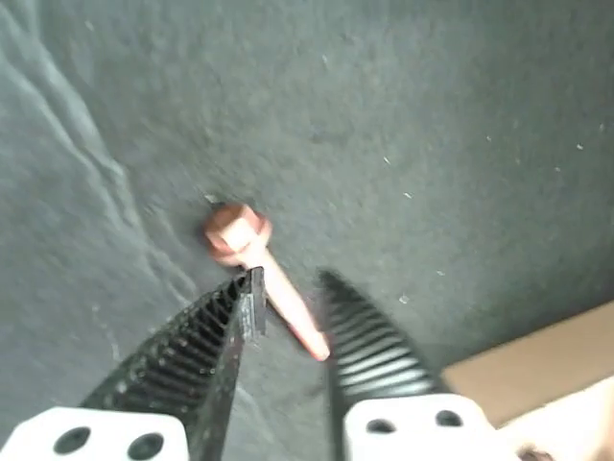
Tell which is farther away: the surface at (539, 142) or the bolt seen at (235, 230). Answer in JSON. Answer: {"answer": "surface at (539, 142)"}
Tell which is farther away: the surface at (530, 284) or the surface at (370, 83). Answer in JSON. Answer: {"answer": "surface at (530, 284)"}
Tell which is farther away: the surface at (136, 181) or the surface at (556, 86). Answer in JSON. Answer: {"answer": "surface at (556, 86)"}
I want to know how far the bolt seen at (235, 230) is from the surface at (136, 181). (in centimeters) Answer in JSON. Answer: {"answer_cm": 3.1}
